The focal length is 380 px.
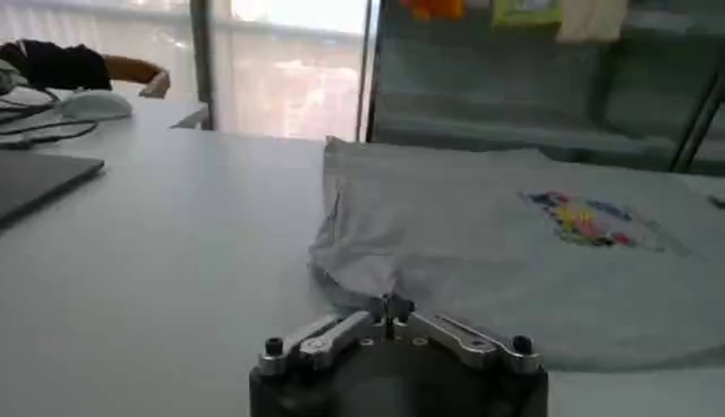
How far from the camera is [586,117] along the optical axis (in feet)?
4.93

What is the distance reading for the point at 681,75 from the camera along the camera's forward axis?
112.6 centimetres

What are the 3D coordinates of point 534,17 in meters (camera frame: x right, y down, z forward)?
(0.469, -0.539, 1.022)

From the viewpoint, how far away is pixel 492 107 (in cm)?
143.4

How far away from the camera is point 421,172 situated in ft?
1.72

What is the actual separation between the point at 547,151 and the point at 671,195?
3.487ft

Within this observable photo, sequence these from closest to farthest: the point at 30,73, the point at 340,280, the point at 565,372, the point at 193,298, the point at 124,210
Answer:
the point at 565,372 → the point at 193,298 → the point at 340,280 → the point at 124,210 → the point at 30,73

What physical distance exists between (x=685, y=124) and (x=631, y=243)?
1.02 meters

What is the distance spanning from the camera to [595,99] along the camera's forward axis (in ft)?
4.85

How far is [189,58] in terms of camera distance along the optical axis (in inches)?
64.03

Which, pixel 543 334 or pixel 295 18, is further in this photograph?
pixel 295 18

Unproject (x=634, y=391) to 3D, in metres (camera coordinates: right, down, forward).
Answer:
(0.164, 0.108, 0.224)

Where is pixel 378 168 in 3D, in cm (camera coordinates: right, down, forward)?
(2.1, -6.3, 52.3)

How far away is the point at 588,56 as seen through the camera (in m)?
1.44

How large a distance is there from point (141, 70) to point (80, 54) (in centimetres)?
19.5

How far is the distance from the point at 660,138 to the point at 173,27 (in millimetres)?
1882

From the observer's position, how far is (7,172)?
1.197 feet

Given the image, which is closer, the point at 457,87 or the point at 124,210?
the point at 124,210

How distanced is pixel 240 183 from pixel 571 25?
3.487ft

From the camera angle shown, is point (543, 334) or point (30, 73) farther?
point (30, 73)

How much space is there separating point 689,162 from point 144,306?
1.45 metres

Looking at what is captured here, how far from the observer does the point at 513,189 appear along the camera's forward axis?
1.654 ft

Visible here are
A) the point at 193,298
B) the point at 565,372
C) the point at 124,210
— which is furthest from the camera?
the point at 124,210
